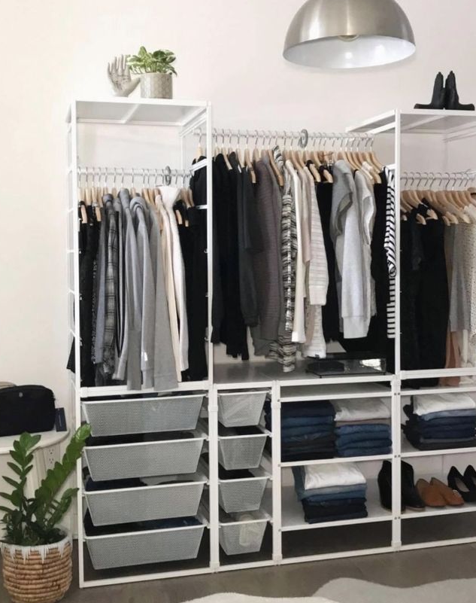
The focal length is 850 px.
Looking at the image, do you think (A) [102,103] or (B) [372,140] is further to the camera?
(B) [372,140]

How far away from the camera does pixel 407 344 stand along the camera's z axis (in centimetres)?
397

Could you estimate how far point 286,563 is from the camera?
3.81m

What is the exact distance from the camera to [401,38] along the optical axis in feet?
9.34

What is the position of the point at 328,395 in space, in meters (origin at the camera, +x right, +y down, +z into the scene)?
(0.41, 0.43, 3.84)

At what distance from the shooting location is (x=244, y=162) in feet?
12.7

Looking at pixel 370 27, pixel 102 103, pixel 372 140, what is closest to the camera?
pixel 370 27

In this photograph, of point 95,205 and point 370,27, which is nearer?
point 370,27

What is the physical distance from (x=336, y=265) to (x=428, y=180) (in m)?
0.95

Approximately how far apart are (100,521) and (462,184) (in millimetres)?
2541

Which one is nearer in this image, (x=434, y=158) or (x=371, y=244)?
(x=371, y=244)

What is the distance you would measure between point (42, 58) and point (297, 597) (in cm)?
271

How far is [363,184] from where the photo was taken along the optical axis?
12.6 ft

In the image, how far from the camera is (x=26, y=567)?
3295 millimetres

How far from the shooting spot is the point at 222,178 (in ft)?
12.2

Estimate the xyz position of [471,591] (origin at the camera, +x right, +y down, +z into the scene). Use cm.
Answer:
(95, 118, 347)

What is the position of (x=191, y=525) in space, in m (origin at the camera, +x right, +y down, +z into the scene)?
(-0.20, 0.98, 3.70)

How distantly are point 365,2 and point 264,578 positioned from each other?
93.0 inches

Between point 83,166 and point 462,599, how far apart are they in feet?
8.35

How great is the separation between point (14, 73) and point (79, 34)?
0.37 meters

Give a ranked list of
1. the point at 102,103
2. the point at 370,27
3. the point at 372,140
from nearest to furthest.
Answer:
the point at 370,27 < the point at 102,103 < the point at 372,140

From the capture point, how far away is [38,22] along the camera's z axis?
4038 mm

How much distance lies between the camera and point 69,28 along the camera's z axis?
13.4ft
